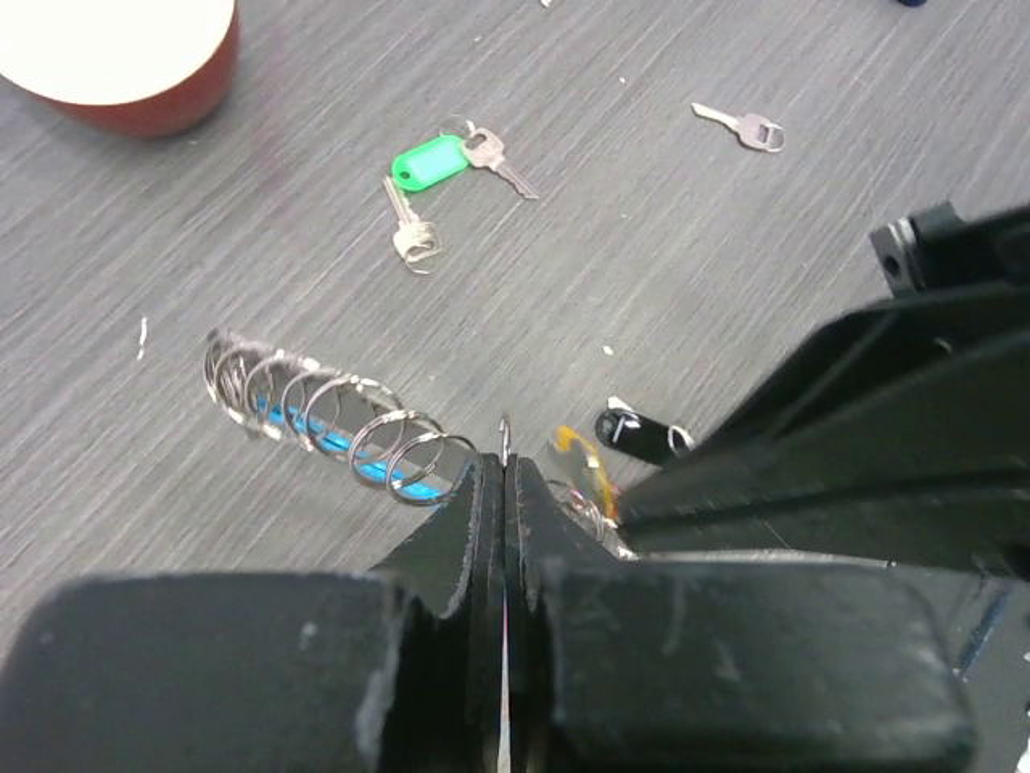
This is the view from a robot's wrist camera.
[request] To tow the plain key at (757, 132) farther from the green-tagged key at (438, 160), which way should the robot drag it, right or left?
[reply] right
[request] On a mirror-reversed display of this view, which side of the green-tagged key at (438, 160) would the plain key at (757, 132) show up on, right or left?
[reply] left
